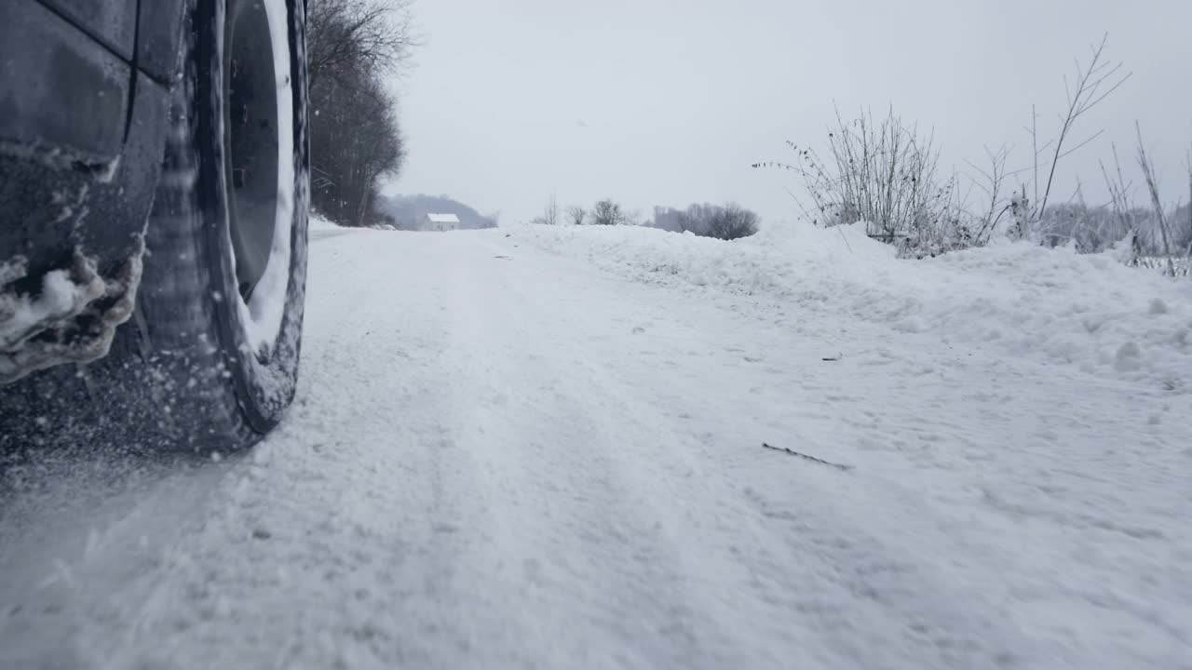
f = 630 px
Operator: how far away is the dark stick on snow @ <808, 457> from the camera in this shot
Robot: 80.1 centimetres
